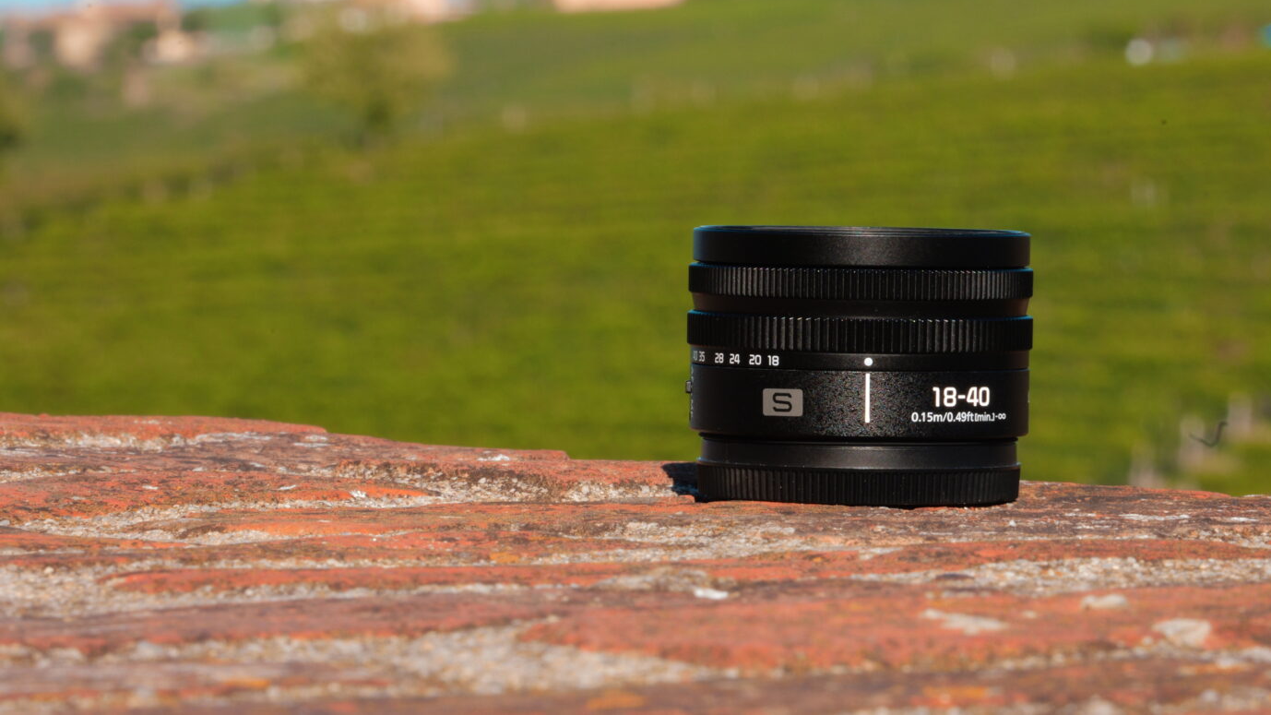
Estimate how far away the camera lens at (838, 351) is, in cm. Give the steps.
Edges: (686, 340), (1032, 340)
Physical span ≈ 6.8 cm
Span in the image = 1032 - 686 = 346 px
Focal length ≈ 8130 px
Depth = focal length · physical span / span in the image = 8130 · 6.8 / 346 = 159.8 cm
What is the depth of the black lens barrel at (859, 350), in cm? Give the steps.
Edges: (689, 365), (1029, 365)
Physical span ≈ 6.7 cm
Span in the image = 1029 - 689 = 340 px
Depth = focal length · physical span / span in the image = 8130 · 6.7 / 340 = 160.2 cm
